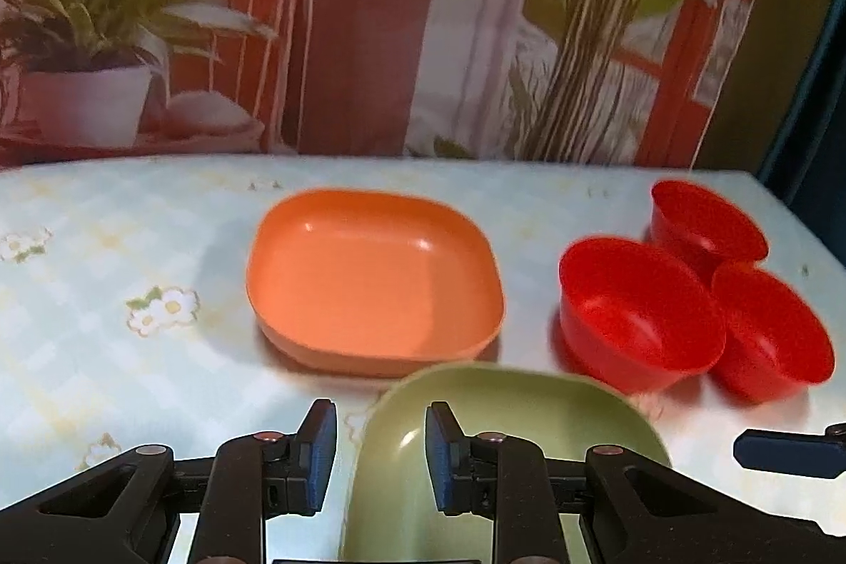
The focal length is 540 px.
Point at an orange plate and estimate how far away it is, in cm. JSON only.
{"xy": [358, 282], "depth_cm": 34.1}
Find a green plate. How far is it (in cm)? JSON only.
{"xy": [393, 520], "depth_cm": 21.9}
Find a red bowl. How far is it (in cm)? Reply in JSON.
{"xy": [639, 320], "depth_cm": 33.9}
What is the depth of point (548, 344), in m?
0.325
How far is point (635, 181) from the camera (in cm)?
52.5
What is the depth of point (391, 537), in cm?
21.3
